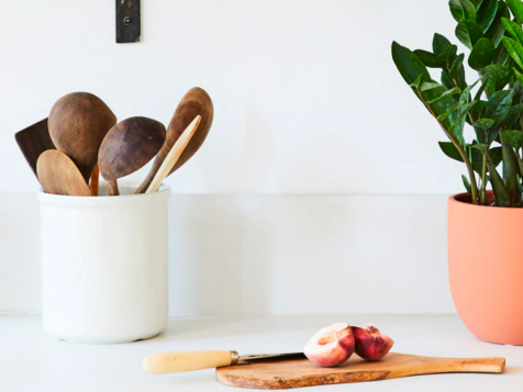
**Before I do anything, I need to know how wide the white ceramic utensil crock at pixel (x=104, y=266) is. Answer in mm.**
130 millimetres.

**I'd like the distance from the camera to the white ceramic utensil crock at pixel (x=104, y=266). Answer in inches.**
47.3 inches.

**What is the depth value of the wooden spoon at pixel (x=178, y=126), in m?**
1.228 metres.

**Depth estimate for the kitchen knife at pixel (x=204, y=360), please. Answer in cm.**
110.7 centimetres.

